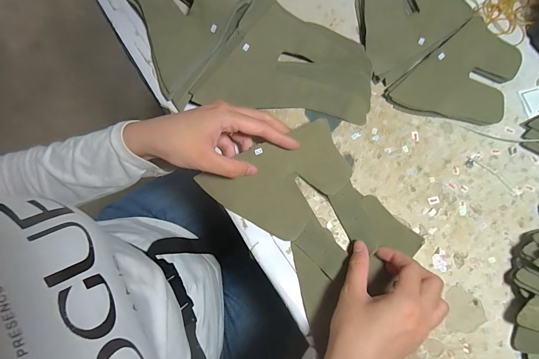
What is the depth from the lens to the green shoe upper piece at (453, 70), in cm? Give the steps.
Edge pixels: (404, 111), (495, 34)
Actual span across the view ≈ 13.8 cm
Span in the image = sqrt((495 - 404)^2 + (111 - 34)^2) = 119 px
Focal length ≈ 310 px
Depth = focal length * actual span / span in the image = 310 * 13.8 / 119 = 35.9 cm
